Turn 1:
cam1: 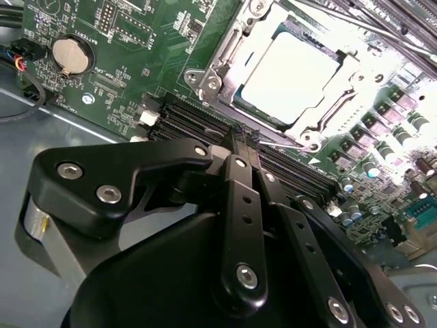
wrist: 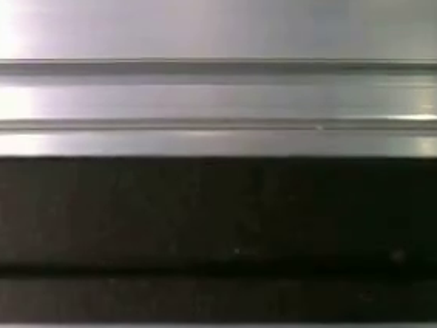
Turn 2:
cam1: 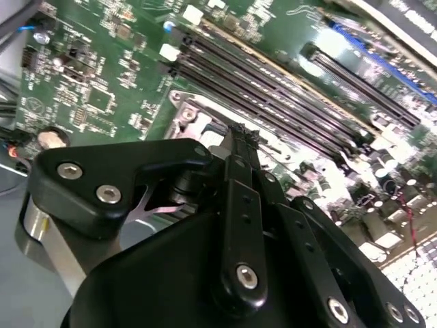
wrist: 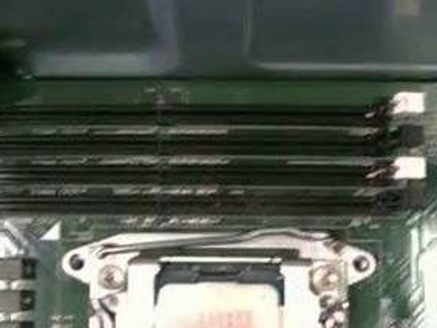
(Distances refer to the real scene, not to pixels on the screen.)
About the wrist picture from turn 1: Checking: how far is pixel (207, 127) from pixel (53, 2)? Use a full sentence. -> From pixel (207, 127) to pixel (53, 2) it is 7.4 cm.
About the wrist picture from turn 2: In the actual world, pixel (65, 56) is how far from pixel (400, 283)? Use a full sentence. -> From pixel (65, 56) to pixel (400, 283) it is 13.3 cm.
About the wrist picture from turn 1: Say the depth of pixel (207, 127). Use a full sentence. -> The camera is separated from pixel (207, 127) by 23.0 cm.
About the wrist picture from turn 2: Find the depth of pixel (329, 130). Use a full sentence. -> From where the picture was taken, pixel (329, 130) is about 20.8 cm away.
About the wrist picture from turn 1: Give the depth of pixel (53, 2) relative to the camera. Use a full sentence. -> The estimated depth of pixel (53, 2) from the camera is 23.6 cm.
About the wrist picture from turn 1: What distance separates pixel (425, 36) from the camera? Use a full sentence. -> The camera sees pixel (425, 36) at a depth of 23.6 cm.
